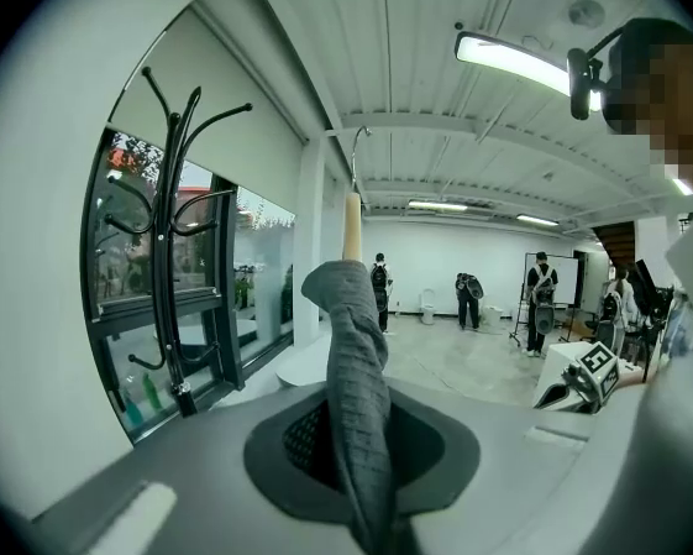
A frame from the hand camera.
1. State how much farther from the camera the point at 483,145 is than the point at 195,247.
Options: 1.3 feet | 2.8 feet
2.8 feet
2. Out of the point at 273,239 and the point at 390,173, which one is the farther away?
Options: the point at 273,239 | the point at 390,173
the point at 390,173
3. is the point at 456,378 closer than 10 feet to the camera
Options: Yes | No
Yes
4. what is distance between the point at 483,145 and the point at 390,173
Options: 4.9 feet | 8.0 feet
4.9 feet
5. Between the point at 195,247 and the point at 410,370, how far is it?
Options: 13.2 feet | 7.9 feet
7.9 feet
6. What's the range from the camera to the point at 410,370?
Options: 3.9 feet | 11.7 feet | 6.8 feet
6.8 feet
7. Using depth, how far is the point at 273,239 from the point at 513,393?
Options: 4.5 feet | 2.1 feet | 20.1 feet | 9.5 feet
9.5 feet
